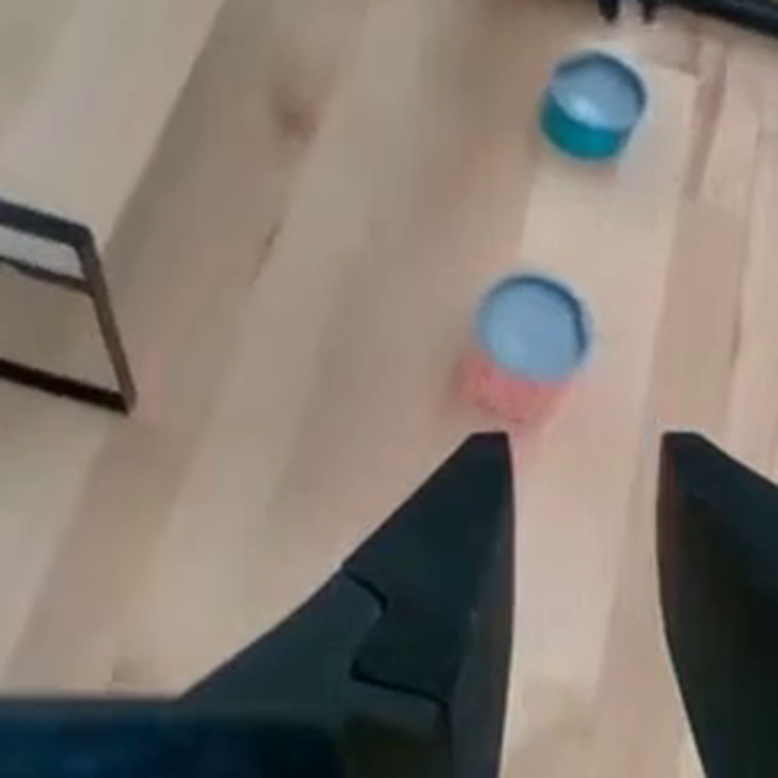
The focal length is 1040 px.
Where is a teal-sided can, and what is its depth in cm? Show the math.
Pixel: (593, 100)
Endpoints: (573, 155), (614, 54)
Span in pixels = sqrt((614 - 573)**2 + (155 - 54)**2) = 109 px
Real span ~ 7.4 cm
Distance = focal length * real span / span in pixels = 1040 * 7.4 / 109 = 70.6 cm
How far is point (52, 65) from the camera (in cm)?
47.1
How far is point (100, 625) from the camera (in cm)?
50.4
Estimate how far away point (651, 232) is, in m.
0.668
